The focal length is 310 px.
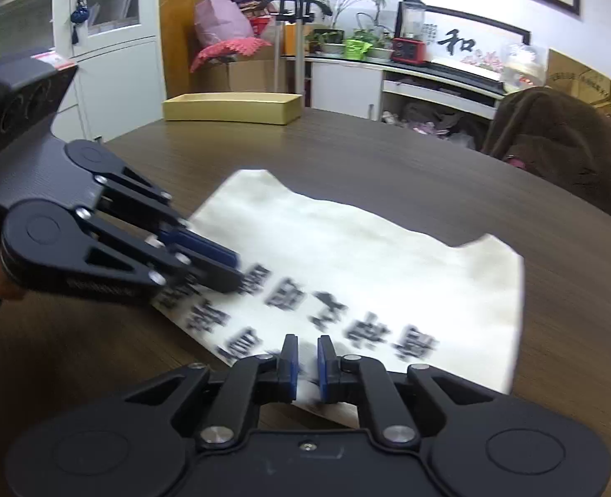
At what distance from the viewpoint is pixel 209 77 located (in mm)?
1742

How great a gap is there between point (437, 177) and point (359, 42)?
5.095 ft

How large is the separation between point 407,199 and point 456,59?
2003 millimetres

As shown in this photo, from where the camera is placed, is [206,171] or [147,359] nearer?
[147,359]

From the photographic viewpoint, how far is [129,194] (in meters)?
0.163

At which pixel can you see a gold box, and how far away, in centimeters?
(234,106), 54.9 centimeters

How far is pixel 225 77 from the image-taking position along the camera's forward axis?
1633 mm

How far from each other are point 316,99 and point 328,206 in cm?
176.1

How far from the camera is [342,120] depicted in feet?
1.884

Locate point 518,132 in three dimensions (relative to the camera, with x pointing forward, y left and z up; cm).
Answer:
(89.3, -77.4, 44.1)

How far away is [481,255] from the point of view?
8.60 inches

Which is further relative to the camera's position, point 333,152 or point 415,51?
point 415,51

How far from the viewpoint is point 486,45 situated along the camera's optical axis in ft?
4.814

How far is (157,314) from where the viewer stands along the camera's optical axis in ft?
0.654

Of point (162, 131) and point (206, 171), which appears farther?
point (162, 131)

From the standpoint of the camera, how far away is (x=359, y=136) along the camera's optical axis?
0.501m

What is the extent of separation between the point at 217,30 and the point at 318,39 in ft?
2.194

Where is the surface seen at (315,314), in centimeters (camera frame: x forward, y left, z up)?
(19.5, -0.7, -4.2)
